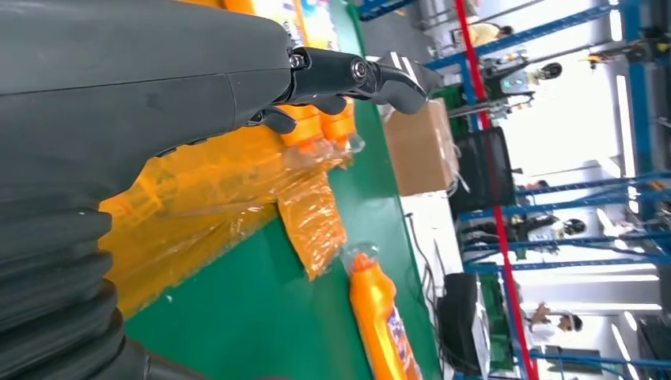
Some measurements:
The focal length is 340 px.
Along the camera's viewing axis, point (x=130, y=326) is 24.8 cm out.
